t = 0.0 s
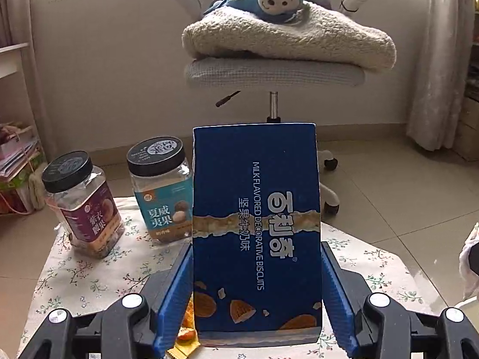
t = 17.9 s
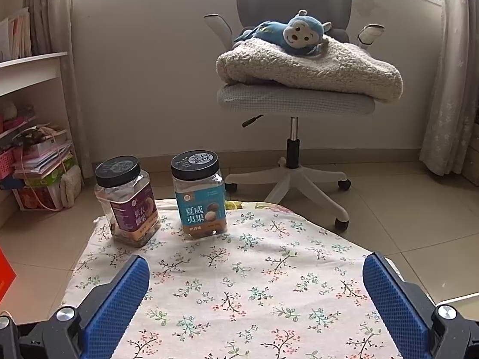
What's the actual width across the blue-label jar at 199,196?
9.3 cm
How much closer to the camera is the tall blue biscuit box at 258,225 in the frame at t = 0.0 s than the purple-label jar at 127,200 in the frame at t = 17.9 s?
34.4 cm
